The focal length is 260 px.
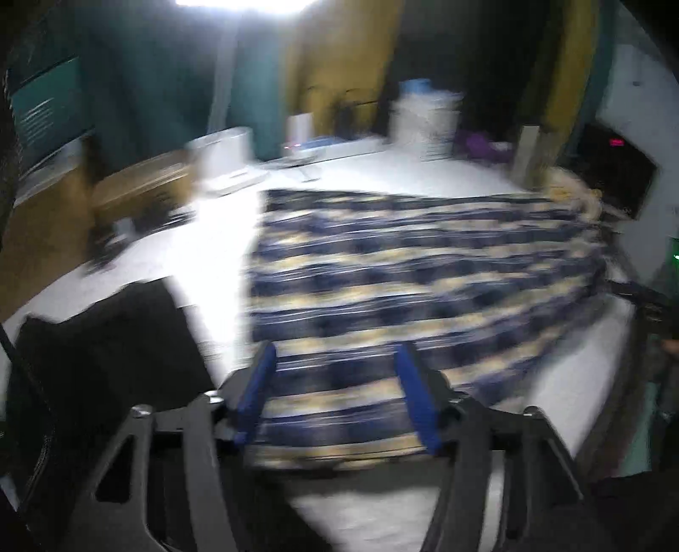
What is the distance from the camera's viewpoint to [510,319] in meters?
0.20

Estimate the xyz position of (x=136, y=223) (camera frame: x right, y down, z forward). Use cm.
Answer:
(-25.1, -7.2, 25.0)

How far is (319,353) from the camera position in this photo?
0.611ft

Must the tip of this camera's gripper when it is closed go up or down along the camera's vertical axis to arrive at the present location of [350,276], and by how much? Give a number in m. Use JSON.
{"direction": "up", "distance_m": 0.039}

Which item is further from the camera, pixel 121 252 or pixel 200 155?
pixel 200 155

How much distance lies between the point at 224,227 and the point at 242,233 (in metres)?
0.03

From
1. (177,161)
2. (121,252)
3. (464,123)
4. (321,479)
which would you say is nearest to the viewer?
(321,479)

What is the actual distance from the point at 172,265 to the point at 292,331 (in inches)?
6.20

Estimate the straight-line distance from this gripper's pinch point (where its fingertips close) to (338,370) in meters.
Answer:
0.05

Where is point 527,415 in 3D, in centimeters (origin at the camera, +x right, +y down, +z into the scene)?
(6.3, 4.5, 6.1)

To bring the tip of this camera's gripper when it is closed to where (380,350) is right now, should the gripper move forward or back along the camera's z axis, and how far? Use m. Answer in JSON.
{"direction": "forward", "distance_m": 0.057}

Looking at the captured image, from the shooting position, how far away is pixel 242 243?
0.27 metres

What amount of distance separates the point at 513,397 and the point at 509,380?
0.01 meters

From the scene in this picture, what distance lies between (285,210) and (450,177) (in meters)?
0.33

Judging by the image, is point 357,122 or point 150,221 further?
point 357,122

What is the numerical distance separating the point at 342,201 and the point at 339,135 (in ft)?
0.71

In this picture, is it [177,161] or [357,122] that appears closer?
[177,161]

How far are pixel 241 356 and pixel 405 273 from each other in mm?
159

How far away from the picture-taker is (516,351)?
177mm

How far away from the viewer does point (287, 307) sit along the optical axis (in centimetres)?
21.2

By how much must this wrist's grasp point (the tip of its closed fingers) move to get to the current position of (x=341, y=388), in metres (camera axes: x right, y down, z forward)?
(0.003, 0.037, 0.034)

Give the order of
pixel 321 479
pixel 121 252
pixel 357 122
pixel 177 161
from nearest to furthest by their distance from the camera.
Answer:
pixel 321 479
pixel 121 252
pixel 177 161
pixel 357 122

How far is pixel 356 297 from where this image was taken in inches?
8.71

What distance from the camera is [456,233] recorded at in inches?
11.08

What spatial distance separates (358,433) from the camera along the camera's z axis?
136 millimetres

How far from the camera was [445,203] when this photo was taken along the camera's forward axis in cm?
32.8

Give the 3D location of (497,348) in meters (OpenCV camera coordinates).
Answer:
(0.133, 0.056, 0.181)
